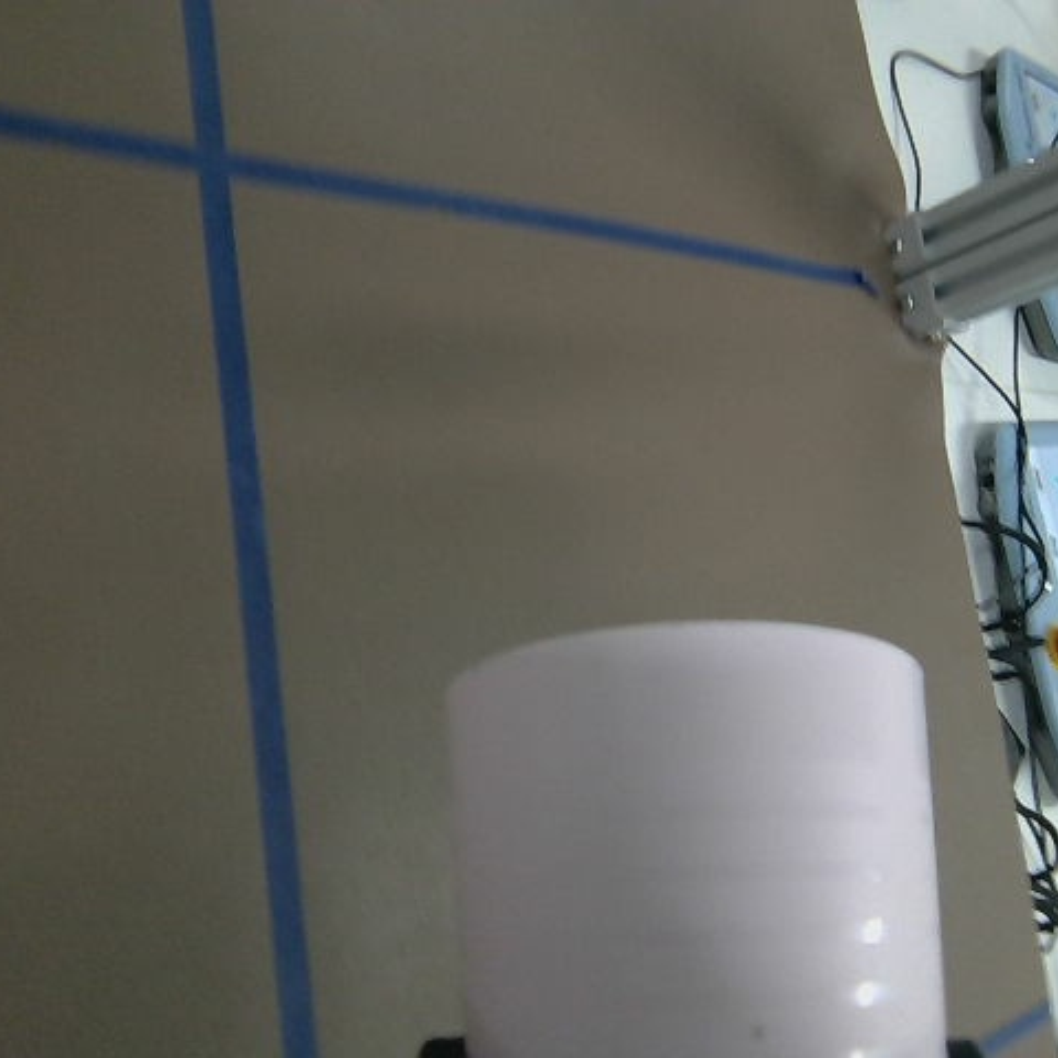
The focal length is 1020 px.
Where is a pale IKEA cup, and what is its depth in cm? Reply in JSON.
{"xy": [699, 854], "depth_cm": 11.3}
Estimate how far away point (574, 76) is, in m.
0.44
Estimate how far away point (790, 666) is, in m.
0.12
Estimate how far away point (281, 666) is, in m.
0.31
